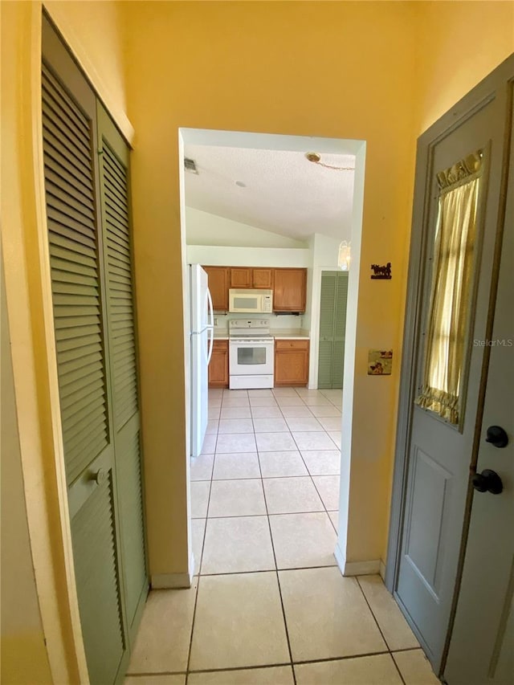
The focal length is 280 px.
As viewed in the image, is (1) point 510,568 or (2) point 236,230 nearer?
(1) point 510,568

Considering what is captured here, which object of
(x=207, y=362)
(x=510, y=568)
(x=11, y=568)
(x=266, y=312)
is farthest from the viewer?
(x=266, y=312)

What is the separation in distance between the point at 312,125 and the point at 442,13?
59 centimetres

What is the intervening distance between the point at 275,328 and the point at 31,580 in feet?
16.2

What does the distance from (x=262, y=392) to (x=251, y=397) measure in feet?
1.07

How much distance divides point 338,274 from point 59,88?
4.37 metres

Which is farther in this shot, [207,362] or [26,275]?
[207,362]

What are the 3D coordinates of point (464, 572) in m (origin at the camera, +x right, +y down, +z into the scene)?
(0.73, 0.81, 1.00)

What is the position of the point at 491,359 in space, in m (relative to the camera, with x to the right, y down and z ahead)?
(0.74, 0.05, 0.90)

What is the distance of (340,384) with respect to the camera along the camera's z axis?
4898 millimetres

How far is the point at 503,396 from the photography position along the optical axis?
853 mm

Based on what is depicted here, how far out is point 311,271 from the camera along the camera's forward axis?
4766mm

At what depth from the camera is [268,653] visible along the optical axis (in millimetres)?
1185

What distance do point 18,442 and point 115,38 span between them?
1.37m

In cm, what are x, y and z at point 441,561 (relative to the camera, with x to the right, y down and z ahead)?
(73, 87, 112)

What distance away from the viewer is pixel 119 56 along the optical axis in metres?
1.06

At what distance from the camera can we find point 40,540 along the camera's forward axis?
564 mm

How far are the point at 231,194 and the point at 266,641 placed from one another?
406cm

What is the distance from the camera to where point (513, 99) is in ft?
2.68

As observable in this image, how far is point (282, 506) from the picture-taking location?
6.78 ft

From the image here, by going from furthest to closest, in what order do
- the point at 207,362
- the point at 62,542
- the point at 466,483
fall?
the point at 207,362 → the point at 466,483 → the point at 62,542

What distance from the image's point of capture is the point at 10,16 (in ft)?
1.65

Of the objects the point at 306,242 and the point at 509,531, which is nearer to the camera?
the point at 509,531
